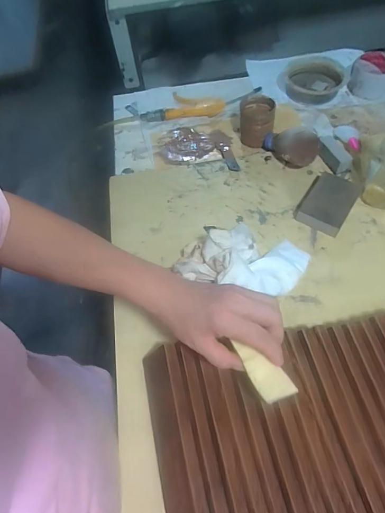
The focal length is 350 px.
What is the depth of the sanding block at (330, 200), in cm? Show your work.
Opposite edges: (341, 177), (312, 228)
Real span ≈ 9.5 cm
Span in pixels = √((341 − 312)² + (228 − 177)²) = 59 px
Distance from the camera = focal length × real span ÷ span in pixels = 350 × 9.5 ÷ 59 = 56.4 cm
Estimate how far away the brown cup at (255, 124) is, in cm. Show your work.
Opposite edges: (258, 94), (258, 148)
Real span ≈ 10.2 cm
Span in pixels = 148 − 94 = 54 px
Distance from the camera = focal length × real span ÷ span in pixels = 350 × 10.2 ÷ 54 = 66.1 cm
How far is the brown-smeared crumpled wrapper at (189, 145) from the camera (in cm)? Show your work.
Opposite edges: (158, 149), (230, 145)
Real span ≈ 14.0 cm
Span in pixels = √((230 − 158)² + (149 − 145)²) = 72 px
Distance from the camera = focal length × real span ÷ span in pixels = 350 × 14.0 ÷ 72 = 68.1 cm
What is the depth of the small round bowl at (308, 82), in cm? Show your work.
Opposite edges: (277, 79), (347, 79)
Real span ≈ 14.2 cm
Span in pixels = 347 − 277 = 70 px
Distance from the camera = focal length × real span ÷ span in pixels = 350 × 14.2 ÷ 70 = 71.0 cm
